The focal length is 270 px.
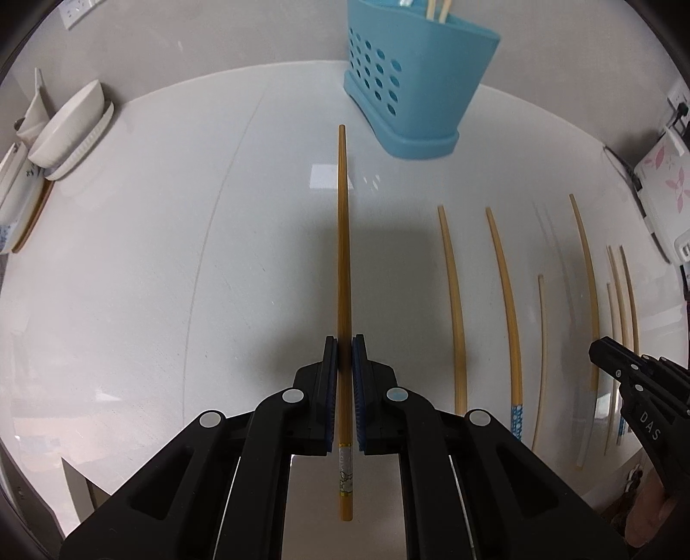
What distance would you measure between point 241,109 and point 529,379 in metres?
0.41

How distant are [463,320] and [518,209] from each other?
0.14m

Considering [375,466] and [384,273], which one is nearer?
[375,466]

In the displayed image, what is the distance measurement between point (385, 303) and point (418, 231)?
6.6 cm

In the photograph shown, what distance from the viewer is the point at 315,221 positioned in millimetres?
201

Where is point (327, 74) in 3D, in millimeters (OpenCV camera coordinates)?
(-20, -288, 281)

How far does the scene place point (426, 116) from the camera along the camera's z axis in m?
0.20

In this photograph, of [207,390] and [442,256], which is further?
[442,256]

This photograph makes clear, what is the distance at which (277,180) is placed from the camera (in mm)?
214

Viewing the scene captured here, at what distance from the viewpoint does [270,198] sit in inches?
8.17

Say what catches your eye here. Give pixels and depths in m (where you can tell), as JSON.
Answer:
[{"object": "dark chopstick", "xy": [342, 241]}, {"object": "white table", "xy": [172, 259], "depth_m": 0.188}, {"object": "stacked bowls", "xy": [69, 129]}, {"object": "blue holder", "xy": [414, 108], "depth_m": 0.191}]

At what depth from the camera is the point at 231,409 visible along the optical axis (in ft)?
0.51

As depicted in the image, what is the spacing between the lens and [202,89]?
0.906 ft

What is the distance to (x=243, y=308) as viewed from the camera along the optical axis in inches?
6.97

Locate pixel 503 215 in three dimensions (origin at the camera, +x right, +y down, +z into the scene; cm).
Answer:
(15.2, -6.5, 21.2)

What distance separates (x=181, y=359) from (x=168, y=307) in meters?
0.04

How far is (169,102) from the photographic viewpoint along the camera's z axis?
0.27 m

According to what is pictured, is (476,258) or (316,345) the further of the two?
(476,258)
